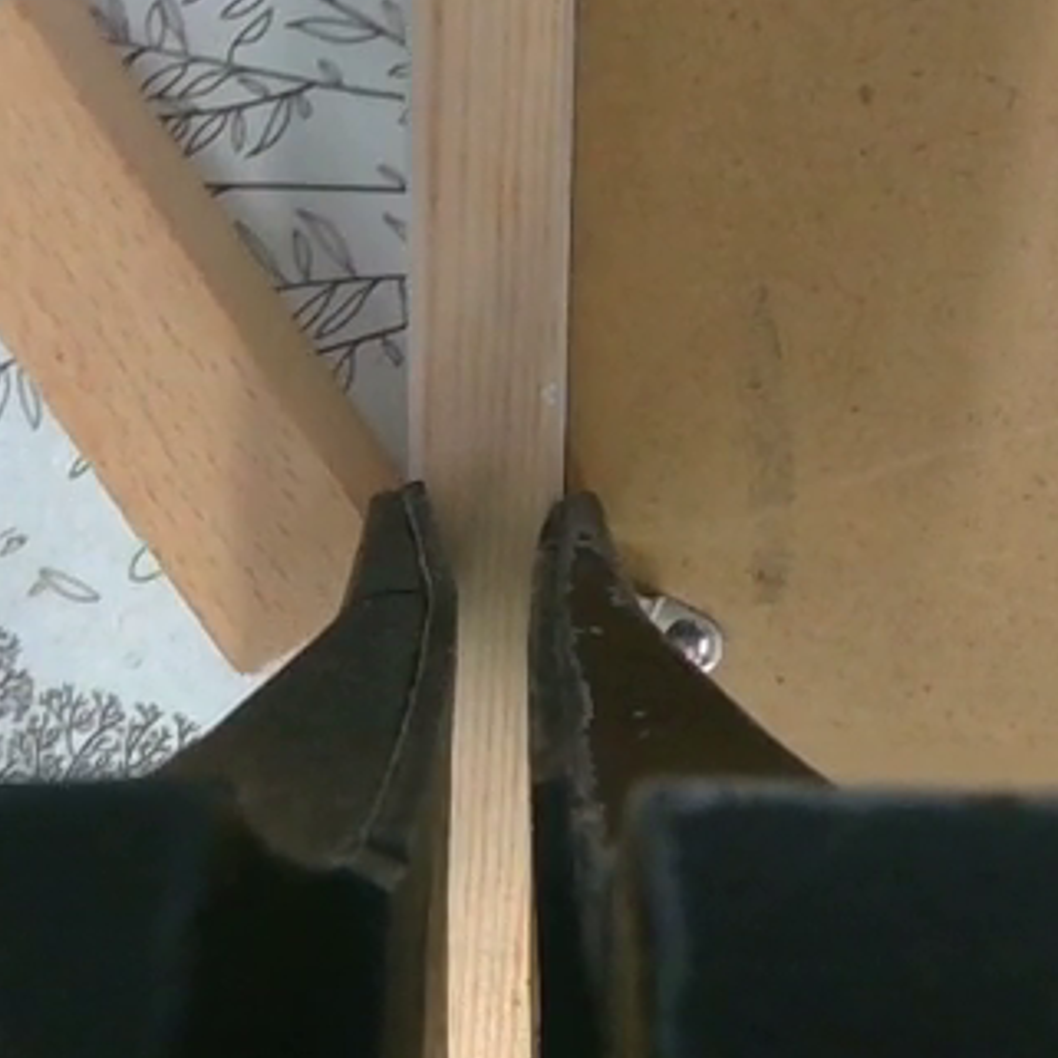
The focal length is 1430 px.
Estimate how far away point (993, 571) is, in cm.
15.7
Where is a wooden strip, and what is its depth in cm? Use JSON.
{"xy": [11, 133], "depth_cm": 14.7}
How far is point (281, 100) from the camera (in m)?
0.16
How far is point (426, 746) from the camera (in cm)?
8.1
